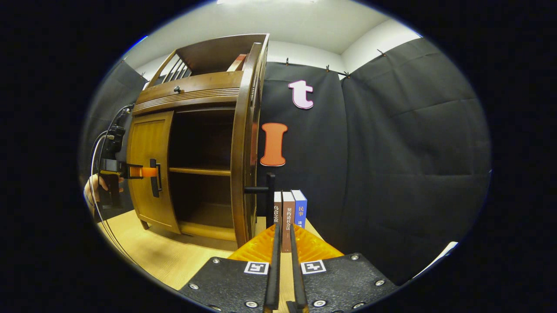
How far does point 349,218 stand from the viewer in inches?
32.46

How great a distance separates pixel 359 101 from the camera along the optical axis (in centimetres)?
83.3

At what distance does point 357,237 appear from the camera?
0.694 metres

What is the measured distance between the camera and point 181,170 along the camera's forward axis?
372 millimetres

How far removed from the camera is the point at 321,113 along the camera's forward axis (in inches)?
37.30

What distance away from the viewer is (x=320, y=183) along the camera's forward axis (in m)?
0.929

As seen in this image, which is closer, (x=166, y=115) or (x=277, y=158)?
(x=166, y=115)

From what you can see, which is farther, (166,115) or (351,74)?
(351,74)

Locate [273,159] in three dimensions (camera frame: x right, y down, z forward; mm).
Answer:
(-37, -4, 915)

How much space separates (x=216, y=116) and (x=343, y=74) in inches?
48.76

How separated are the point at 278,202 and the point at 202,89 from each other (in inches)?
19.85

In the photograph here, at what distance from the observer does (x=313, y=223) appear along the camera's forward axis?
3.013 feet

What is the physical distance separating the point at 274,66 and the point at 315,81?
1.230 feet

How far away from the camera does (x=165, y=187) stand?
1.211 feet

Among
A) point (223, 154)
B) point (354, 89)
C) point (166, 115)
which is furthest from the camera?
point (354, 89)

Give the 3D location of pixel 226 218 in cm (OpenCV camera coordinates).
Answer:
(-27.1, 33.4, 61.2)

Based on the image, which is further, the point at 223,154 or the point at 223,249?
the point at 223,154

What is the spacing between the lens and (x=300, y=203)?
1.472 feet

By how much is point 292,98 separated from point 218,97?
0.695 m

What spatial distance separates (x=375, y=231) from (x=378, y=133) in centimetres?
67.9

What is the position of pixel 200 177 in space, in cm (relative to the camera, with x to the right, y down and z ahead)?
(-48.1, 12.3, 74.4)

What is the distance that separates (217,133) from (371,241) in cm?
118.8

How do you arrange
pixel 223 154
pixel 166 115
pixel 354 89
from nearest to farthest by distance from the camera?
pixel 166 115, pixel 223 154, pixel 354 89
